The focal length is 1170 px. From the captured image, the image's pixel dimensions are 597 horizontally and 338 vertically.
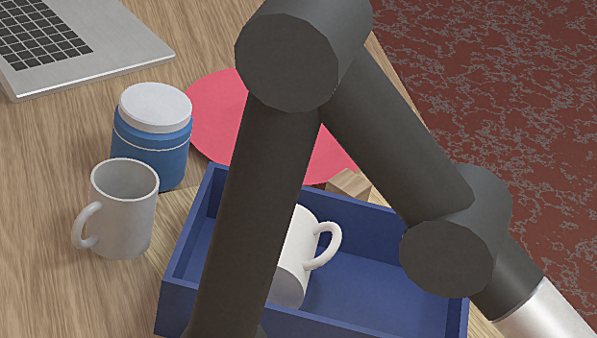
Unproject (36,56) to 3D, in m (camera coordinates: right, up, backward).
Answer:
(-0.333, 0.143, -1.487)

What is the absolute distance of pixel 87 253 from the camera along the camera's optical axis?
1.242 metres

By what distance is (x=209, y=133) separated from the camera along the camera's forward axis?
1.430m

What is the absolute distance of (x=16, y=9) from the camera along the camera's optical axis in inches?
61.55

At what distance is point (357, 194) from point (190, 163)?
0.673 ft

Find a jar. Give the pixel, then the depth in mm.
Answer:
[154,130], 1279 mm

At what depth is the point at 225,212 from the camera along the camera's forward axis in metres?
0.885

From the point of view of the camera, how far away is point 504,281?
2.918 feet

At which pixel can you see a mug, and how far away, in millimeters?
(115,217), 1205 millimeters

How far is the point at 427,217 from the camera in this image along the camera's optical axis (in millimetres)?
873

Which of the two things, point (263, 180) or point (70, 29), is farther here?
point (70, 29)

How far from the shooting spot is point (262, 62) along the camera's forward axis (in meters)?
0.778

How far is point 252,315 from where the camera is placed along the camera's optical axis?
0.943m

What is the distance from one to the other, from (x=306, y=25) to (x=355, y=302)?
55.7 centimetres

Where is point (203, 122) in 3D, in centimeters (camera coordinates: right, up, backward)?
(-11.7, 5.8, -144.5)

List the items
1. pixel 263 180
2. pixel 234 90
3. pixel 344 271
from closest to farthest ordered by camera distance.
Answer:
pixel 263 180
pixel 344 271
pixel 234 90

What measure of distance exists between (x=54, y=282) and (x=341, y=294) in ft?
0.997

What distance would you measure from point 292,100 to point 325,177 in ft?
2.007

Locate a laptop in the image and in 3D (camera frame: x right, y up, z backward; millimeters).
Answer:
(29, 18), at (-357, 199, -1553)

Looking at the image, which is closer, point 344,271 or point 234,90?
point 344,271
